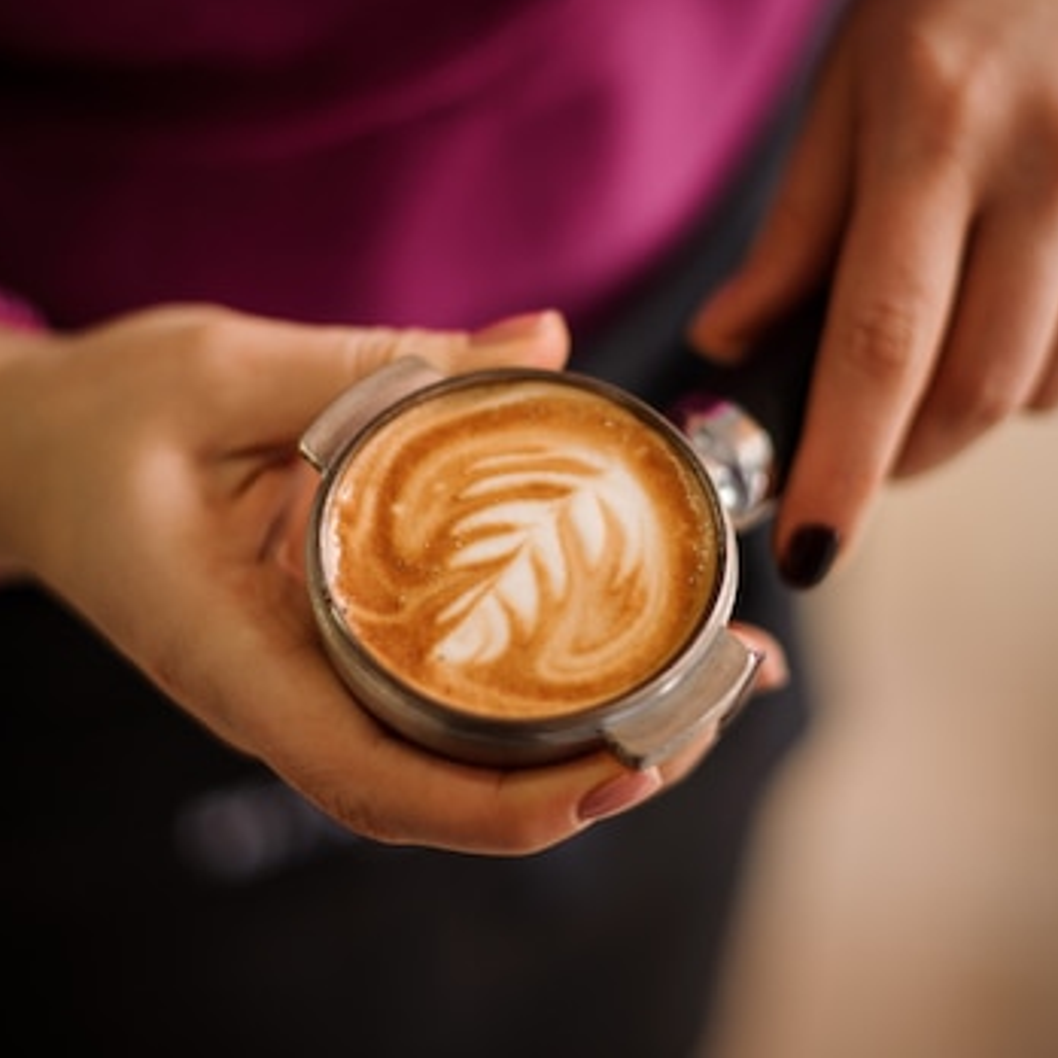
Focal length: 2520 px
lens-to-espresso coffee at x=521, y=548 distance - 15.4 in
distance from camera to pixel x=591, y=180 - 18.7 in
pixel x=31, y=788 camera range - 20.3 in
